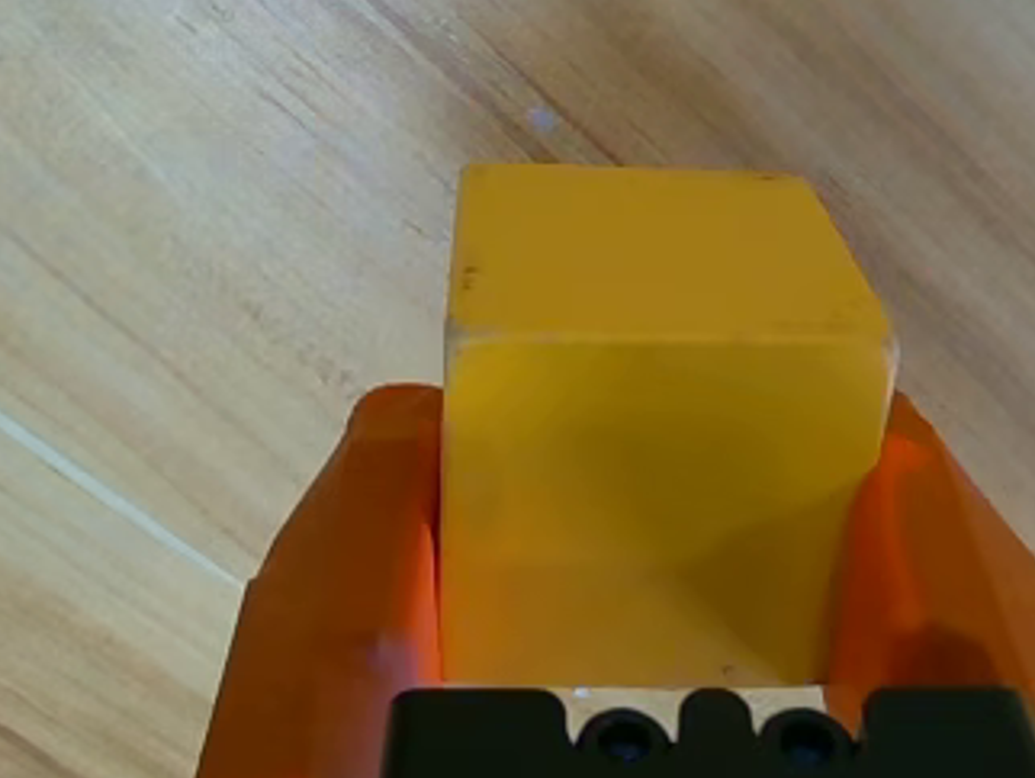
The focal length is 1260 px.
Can the hand, opened 57 mm, get around the yellow cube at pixel [670, 342]? Answer yes or no.
=> Yes.
